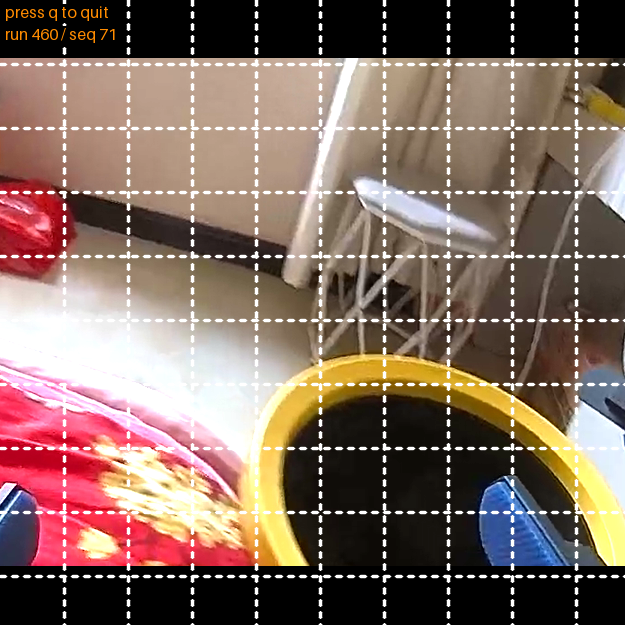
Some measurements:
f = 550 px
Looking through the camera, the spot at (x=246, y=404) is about 1.14 meters away.
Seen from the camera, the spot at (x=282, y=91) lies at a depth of 1.33 meters.
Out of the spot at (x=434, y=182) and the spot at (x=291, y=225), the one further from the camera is the spot at (x=291, y=225).
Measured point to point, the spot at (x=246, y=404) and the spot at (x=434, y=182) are 0.66 meters apart.
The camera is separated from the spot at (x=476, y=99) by 1.21 meters.
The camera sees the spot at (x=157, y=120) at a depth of 1.40 meters.
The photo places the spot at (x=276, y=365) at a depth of 1.27 meters.
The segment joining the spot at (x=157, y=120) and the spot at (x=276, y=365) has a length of 0.73 meters.
